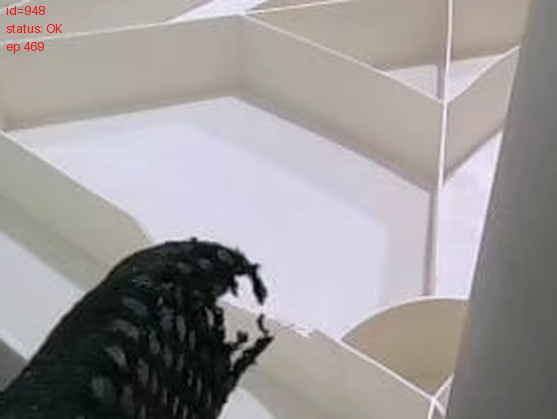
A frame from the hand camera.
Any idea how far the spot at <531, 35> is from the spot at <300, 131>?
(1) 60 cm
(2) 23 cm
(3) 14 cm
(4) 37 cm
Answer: 2
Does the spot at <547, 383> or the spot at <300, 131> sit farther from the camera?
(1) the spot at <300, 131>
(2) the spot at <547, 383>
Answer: 1
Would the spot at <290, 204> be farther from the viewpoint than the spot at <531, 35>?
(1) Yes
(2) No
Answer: 1
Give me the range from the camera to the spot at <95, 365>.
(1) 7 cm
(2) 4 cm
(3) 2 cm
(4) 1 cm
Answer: 1
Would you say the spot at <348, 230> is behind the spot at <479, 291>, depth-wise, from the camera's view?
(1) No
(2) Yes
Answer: 2
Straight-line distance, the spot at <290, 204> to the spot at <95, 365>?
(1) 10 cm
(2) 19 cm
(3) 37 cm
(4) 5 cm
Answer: 2
